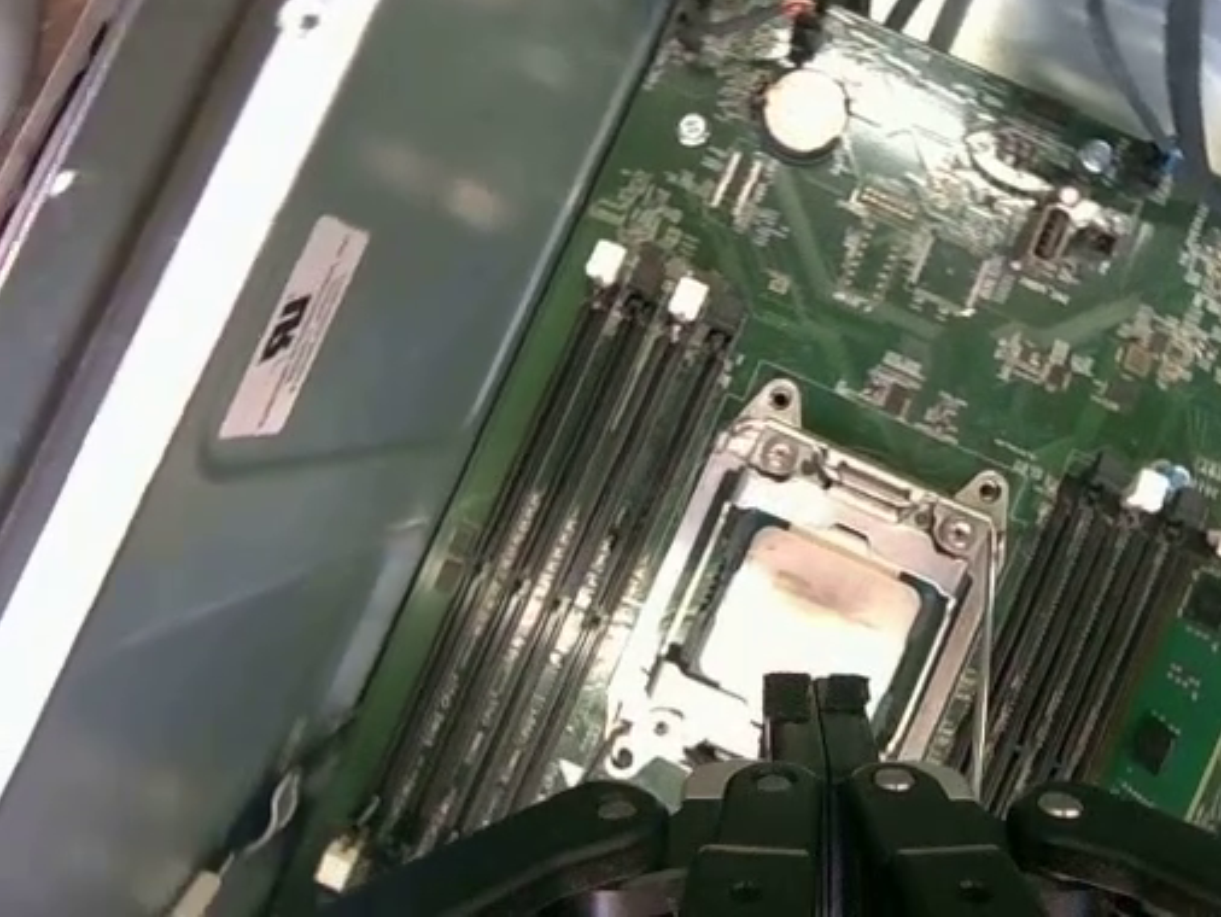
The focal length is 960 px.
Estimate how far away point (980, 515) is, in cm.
22.9
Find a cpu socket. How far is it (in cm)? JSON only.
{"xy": [814, 561], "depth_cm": 22.4}
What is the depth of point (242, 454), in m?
0.123
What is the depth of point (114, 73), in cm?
8.4
